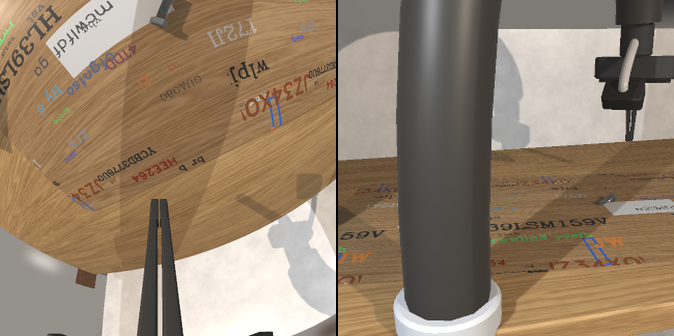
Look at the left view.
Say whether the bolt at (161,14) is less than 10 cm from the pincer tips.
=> no
